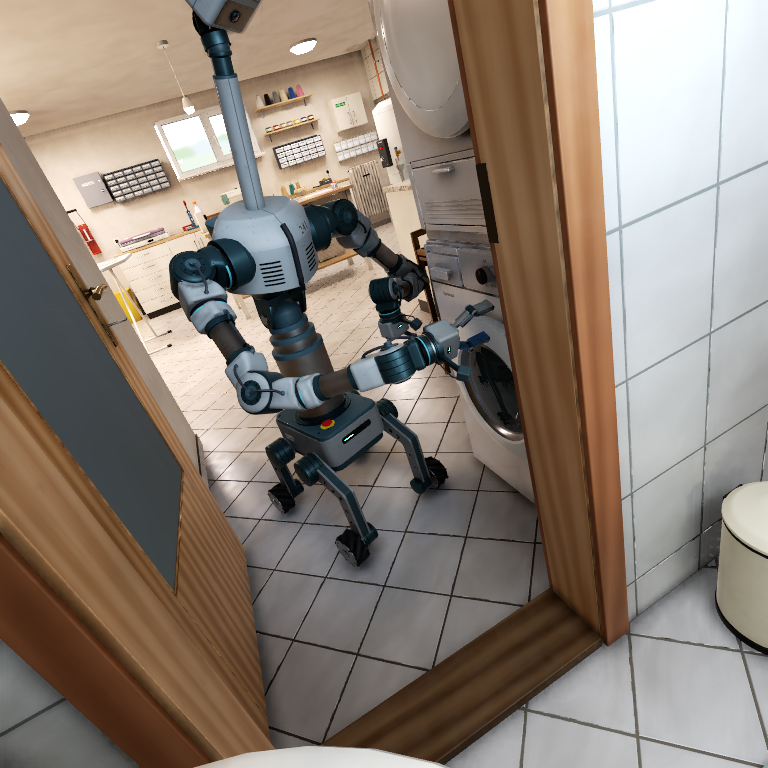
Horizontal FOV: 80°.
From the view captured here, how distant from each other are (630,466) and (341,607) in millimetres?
886

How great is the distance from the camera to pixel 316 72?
6313 millimetres

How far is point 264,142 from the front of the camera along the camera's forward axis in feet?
20.766

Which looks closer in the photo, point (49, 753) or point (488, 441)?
point (49, 753)

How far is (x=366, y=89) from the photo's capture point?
21.797ft

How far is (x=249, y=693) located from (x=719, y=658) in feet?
3.300

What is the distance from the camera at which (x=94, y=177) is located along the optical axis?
562.1 cm

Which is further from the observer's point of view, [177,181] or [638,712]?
[177,181]

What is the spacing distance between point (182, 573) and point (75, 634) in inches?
19.19

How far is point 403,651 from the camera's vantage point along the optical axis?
1137 millimetres

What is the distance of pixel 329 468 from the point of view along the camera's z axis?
138.6 cm

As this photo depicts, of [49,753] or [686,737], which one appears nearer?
[49,753]

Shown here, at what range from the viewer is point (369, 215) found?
7.146 metres

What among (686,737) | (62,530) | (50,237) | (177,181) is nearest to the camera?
(62,530)

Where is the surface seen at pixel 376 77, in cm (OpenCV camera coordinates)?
(-10.6, -431.5, 638.2)

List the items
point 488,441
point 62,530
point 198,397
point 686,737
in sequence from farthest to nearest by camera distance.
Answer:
point 198,397, point 488,441, point 686,737, point 62,530

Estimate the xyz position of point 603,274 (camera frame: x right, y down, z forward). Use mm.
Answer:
(309, -154, 639)

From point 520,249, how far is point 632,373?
288 mm

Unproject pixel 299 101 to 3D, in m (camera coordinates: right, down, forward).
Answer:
(-1.182, -3.953, 6.343)

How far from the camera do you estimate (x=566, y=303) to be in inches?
25.47

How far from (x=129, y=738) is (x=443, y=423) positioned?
153.3 centimetres

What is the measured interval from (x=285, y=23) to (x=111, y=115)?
2.708 meters

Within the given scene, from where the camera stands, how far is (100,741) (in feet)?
1.856
